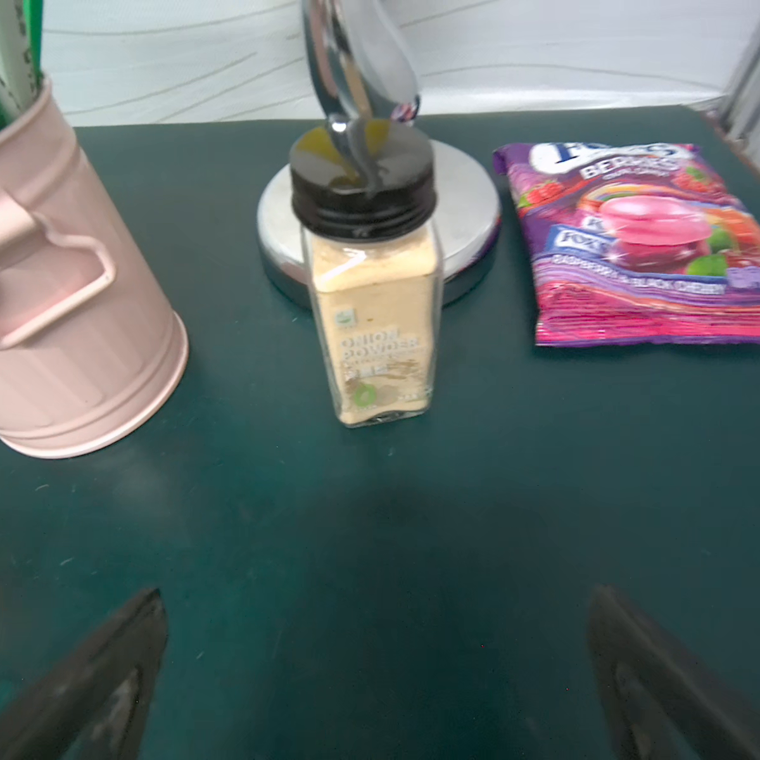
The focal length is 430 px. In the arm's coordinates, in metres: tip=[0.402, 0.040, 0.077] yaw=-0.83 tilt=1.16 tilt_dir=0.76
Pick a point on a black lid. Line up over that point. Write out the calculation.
Black lid: pixel (363, 196)
Going straight down, the gripper lands at: (372, 666)
Error right in the picture: about -0.001 m
Error up in the picture: about 0.100 m
Picture right, in the arm's axes = (cos(yaw), sin(yaw)) = (cos(-0.83), sin(-0.83)) = (0.675, -0.738)
Picture up, in the arm's axes = (-sin(yaw), cos(yaw)) = (0.738, 0.675)
Move = error right * picture right + error up * picture up = -0.001 * (0.675, -0.738) + 0.100 * (0.738, 0.675) = (0.073, 0.068) m
Goal = tip + move = (0.402, 0.040) + (0.073, 0.068) = (0.475, 0.108) m
Length of the move = sqrt(0.073^2 + 0.068^2) = 0.100 m
Lined up before the move (within 0.02 m)? 0.100 >= 0.02, so no
